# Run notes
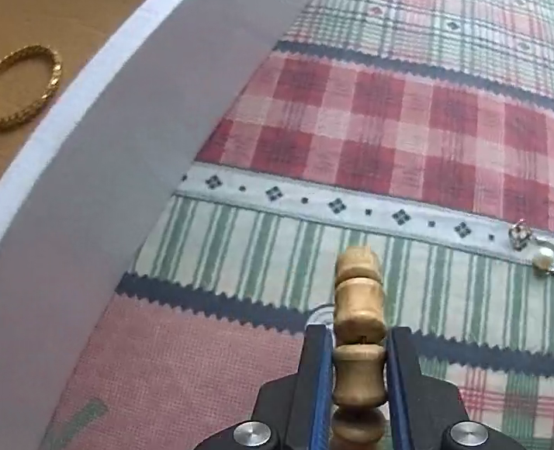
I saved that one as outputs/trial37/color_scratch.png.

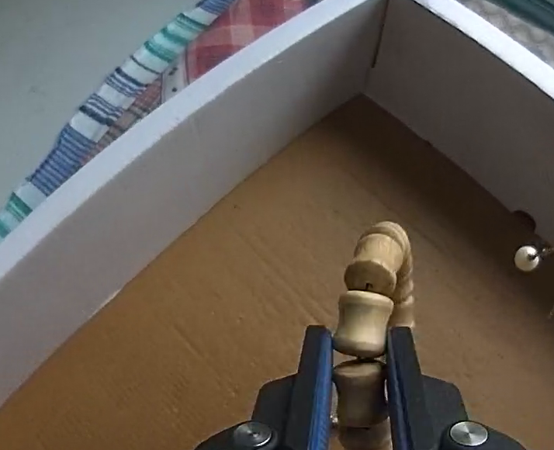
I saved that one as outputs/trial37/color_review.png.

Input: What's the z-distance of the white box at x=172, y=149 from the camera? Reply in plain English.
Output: It's roughly 21.3 centimeters from the lens.
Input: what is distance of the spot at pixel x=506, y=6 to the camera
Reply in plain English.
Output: It's about 34.9 centimeters away.
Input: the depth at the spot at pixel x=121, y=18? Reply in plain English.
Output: Around 37.7 centimeters.
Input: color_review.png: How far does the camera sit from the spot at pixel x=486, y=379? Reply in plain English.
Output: 23.7 centimeters or so.
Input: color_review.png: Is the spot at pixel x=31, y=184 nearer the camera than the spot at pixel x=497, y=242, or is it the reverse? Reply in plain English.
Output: Looks like the spot at pixel x=497, y=242.
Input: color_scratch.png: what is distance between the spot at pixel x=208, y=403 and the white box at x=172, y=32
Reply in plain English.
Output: They're about 15.5 centimeters apart.
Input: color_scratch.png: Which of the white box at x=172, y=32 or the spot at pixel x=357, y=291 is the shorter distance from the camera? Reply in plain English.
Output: Closer: the spot at pixel x=357, y=291
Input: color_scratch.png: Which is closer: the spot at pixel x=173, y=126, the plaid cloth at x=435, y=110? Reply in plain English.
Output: the spot at pixel x=173, y=126
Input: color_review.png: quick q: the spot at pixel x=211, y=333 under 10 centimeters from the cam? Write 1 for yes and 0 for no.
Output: 0
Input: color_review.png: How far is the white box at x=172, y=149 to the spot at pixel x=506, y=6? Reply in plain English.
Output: I get 31.8 centimeters.
